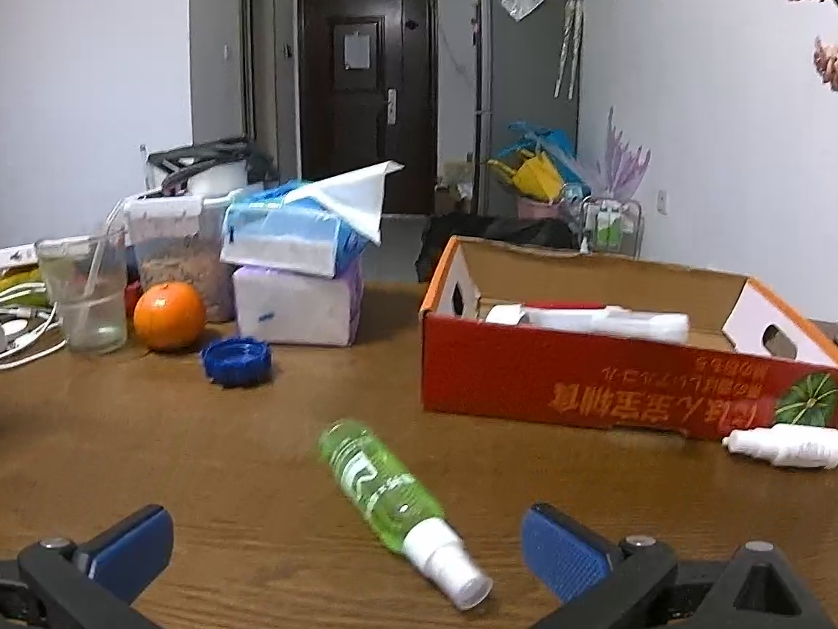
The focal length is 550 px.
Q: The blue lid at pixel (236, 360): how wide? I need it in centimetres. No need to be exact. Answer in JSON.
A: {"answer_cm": 5}
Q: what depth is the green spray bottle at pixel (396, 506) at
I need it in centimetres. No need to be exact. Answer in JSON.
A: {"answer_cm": 25}
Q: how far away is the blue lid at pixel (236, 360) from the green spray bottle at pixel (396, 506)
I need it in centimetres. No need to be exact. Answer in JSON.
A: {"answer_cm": 20}
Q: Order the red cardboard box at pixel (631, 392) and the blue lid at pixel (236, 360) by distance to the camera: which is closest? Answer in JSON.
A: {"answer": "red cardboard box"}
